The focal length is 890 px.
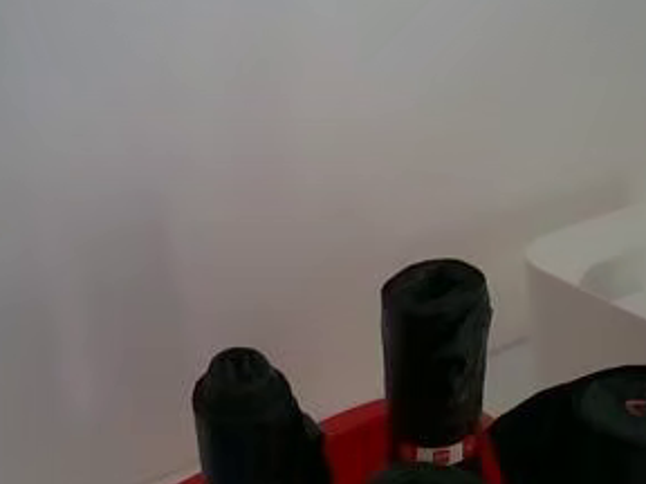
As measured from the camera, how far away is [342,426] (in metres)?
0.435

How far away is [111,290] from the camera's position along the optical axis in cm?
45.3

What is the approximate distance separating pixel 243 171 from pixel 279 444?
7.85 inches

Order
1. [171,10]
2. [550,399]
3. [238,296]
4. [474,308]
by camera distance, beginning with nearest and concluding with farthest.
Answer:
1. [550,399]
2. [474,308]
3. [171,10]
4. [238,296]

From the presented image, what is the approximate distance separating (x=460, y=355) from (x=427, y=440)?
4.6 centimetres

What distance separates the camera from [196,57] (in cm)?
44.1

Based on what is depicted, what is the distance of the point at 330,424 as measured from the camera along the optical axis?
438 mm

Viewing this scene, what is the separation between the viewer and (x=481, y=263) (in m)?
0.593

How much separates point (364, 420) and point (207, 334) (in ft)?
0.355

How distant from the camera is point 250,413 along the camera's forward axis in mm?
305

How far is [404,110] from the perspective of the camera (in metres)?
0.521

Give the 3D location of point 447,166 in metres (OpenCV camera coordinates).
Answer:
(0.073, -0.044, 0.552)

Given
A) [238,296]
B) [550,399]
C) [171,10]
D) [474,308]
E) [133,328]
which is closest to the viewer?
[550,399]

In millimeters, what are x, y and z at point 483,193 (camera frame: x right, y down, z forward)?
(99, -29, 574)

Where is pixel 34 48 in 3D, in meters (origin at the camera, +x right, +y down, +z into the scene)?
(-0.131, -0.088, 0.396)

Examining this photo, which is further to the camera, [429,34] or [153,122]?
[429,34]

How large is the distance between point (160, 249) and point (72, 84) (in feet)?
0.324

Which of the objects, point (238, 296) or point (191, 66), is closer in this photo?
point (191, 66)

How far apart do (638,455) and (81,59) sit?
0.290m

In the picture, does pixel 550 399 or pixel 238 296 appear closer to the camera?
pixel 550 399

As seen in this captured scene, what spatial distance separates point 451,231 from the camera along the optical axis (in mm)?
571

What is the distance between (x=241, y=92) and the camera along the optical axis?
461 millimetres

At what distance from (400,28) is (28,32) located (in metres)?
0.206
